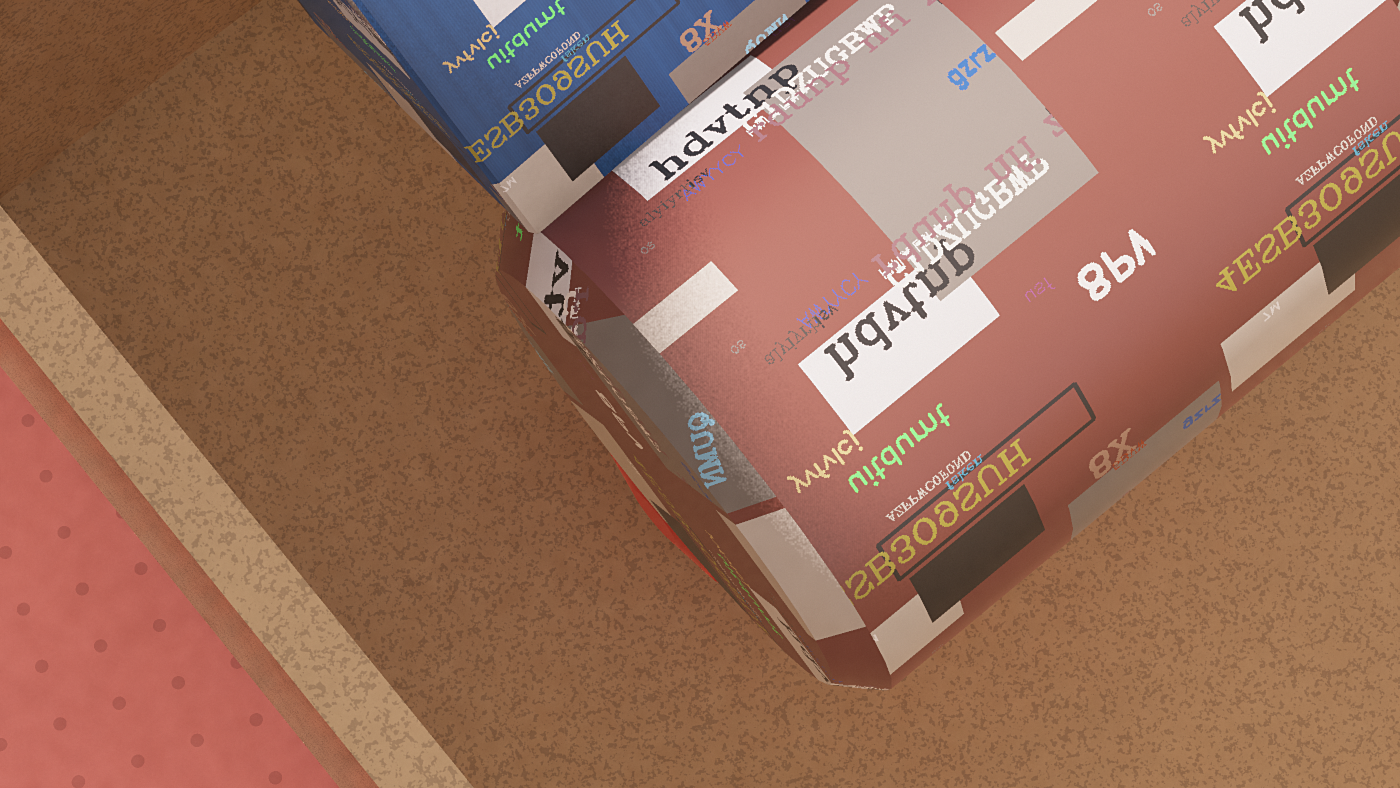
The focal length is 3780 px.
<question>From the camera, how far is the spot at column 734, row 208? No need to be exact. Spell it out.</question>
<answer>fifty-two centimetres</answer>
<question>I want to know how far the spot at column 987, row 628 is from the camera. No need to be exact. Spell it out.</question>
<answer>sixty-seven centimetres</answer>
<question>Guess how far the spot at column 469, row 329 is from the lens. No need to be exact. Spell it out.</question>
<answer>sixty-eight centimetres</answer>
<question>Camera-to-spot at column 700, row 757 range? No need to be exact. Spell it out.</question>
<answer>sixty-six centimetres</answer>
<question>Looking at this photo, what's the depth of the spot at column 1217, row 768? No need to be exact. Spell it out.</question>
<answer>sixty-six centimetres</answer>
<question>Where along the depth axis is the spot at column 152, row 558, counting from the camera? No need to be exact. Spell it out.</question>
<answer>sixty-eight centimetres</answer>
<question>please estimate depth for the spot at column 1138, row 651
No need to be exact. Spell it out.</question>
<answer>sixty-seven centimetres</answer>
